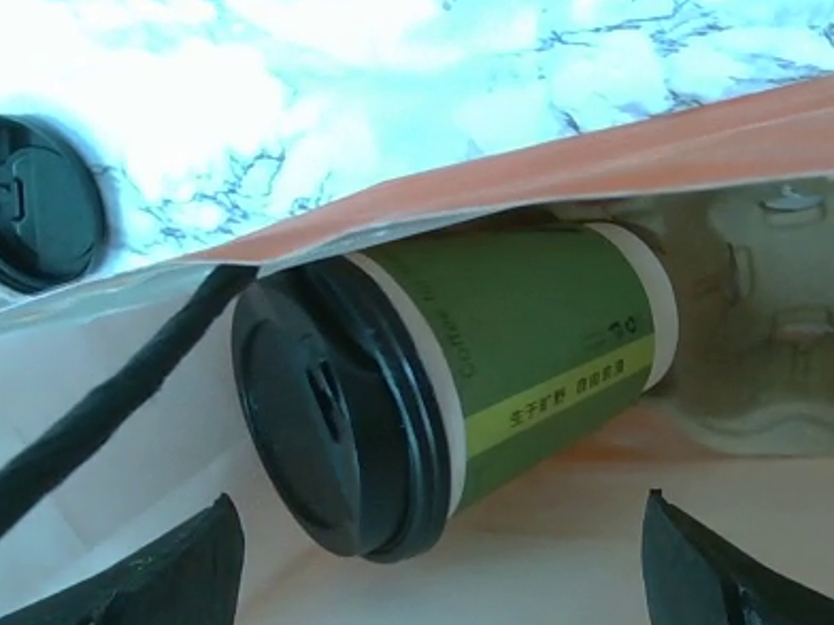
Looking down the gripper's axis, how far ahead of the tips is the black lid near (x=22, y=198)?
0.280 m.

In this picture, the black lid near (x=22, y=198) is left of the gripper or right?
Left.

